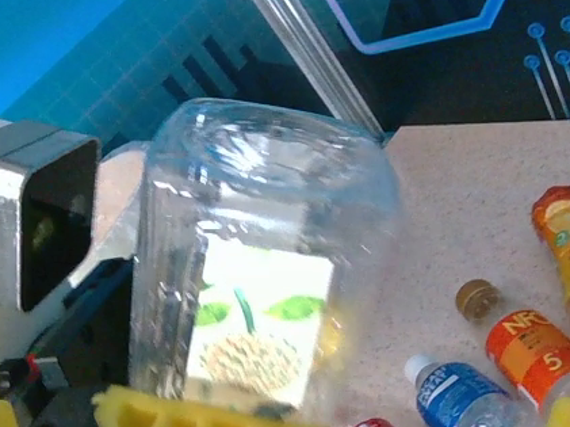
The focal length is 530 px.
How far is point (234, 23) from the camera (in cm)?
77.1
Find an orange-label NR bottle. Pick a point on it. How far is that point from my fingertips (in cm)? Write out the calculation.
Where the fingertips would meet: pixel (279, 426), depth ≈ 9.3 cm
Orange-label NR bottle: pixel (527, 346), depth ≈ 40.2 cm
Ahead = object depth − fingertip depth = 40.2 − 9.3 = 30.9 cm
Right of the fingertips ≈ 19.4 cm
Down from the fingertips ≈ 5.5 cm
Total distance = √(ahead² + right² + down²) = √(30.9² + 19.4² + 5.5²) = 36.9 cm
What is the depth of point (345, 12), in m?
0.746
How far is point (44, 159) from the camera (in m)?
0.130
